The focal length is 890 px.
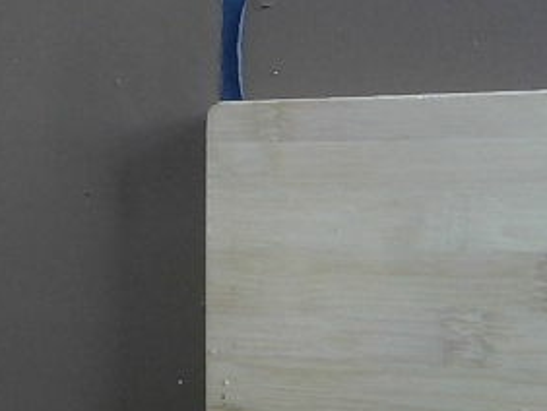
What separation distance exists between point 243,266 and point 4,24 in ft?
0.47

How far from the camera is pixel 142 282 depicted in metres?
0.34

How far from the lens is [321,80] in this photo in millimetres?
333

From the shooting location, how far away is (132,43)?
34.5 centimetres

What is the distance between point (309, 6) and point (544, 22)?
0.08m

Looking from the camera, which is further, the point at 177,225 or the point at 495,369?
the point at 177,225

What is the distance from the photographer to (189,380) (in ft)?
1.12

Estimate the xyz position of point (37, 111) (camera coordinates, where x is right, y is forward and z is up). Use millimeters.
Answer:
(-95, 351, 38)

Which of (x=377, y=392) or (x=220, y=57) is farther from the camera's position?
(x=220, y=57)

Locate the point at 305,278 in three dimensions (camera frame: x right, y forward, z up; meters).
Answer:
(0.011, 0.317, -0.025)

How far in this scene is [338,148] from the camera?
0.32 metres

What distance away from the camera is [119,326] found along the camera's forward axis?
0.34m

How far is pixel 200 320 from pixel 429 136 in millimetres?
108

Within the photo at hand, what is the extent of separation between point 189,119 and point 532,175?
0.12 metres

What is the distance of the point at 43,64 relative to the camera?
0.35 metres

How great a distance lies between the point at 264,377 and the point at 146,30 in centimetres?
13.9

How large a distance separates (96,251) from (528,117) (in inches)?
6.50

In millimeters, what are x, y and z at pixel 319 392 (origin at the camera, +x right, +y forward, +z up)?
(15, 316, -64)

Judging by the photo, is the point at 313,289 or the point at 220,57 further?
the point at 220,57

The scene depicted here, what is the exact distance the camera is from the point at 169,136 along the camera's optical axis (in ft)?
1.12

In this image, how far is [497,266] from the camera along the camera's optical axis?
30.7 cm
